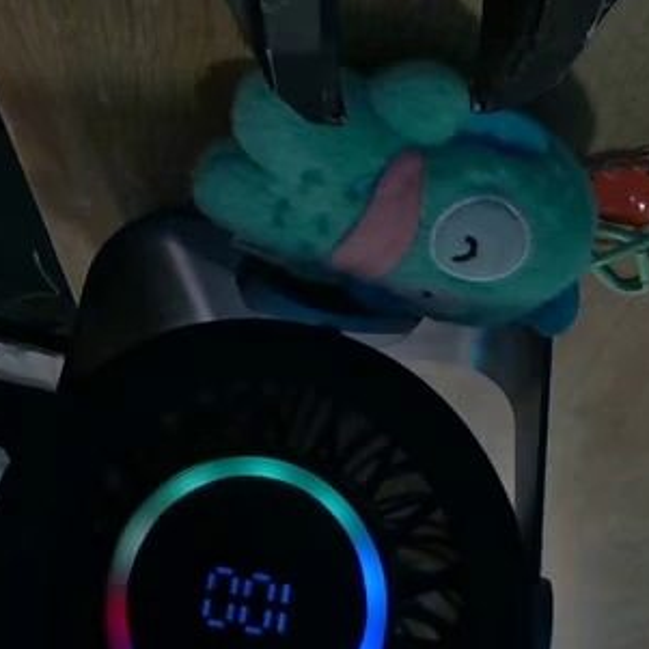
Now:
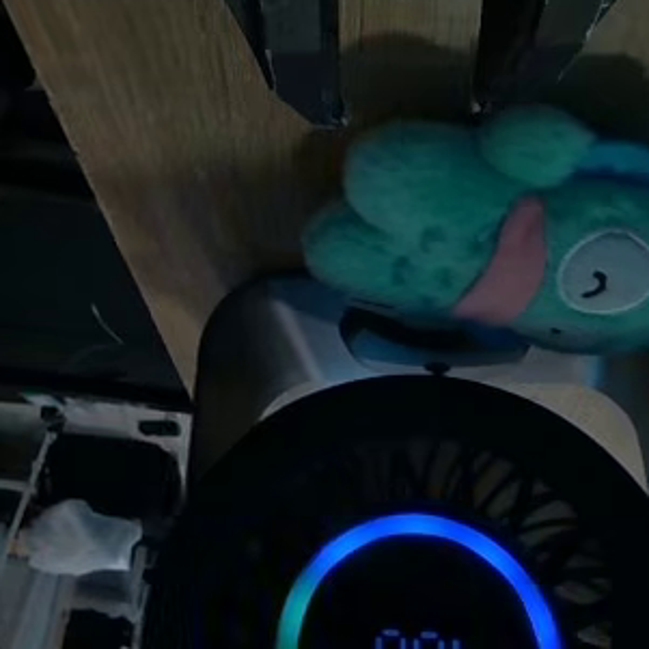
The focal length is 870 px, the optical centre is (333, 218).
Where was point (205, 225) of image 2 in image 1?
[106, 151]
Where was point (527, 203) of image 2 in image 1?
[407, 158]
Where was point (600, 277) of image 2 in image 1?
[471, 242]
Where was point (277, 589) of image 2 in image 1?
[116, 514]
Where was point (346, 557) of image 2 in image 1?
[191, 491]
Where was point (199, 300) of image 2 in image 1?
[97, 228]
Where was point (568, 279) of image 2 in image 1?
[440, 240]
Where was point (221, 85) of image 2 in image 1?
[125, 2]
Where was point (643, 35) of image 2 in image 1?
hidden
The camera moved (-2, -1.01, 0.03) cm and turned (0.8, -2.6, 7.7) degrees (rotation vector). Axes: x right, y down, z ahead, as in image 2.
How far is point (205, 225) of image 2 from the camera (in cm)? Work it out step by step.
In image 1: (106, 151)
Lens distortion: small
Corrected for the turn = (106, 151) rotated by (-0.8, 2.6, -7.7) degrees = (142, 192)
Disparity in x = 142 − 205 = -63 px
Pixels from centre = 142 − 333 = -191 px
Depth = (focal length × move right − pixels from centre × move ahead) ÷ disparity = (870 × (-2) − (-191) × 0.03) ÷ (-63) = (-1740 − (-5.73)) ÷ (-63) = -1734.27 ÷ (-63) = 27.5 cm
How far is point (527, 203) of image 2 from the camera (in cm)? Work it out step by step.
In image 1: (407, 158)
Lens distortion: small
Corrected for the turn = (407, 158) rotated by (-0.8, 2.6, -7.7) degrees = (439, 158)
Disparity in x = 439 − 527 = -88 px
Pixels from centre = 439 − 333 = 106 px
Depth = (focal length × move right − pixels from centre × move ahead) ÷ disparity = (870 × (-2) − 106 × 0.03) ÷ (-88) = (-1740 − 3.18) ÷ (-88) = -1743.18 ÷ (-88) = 19.8 cm
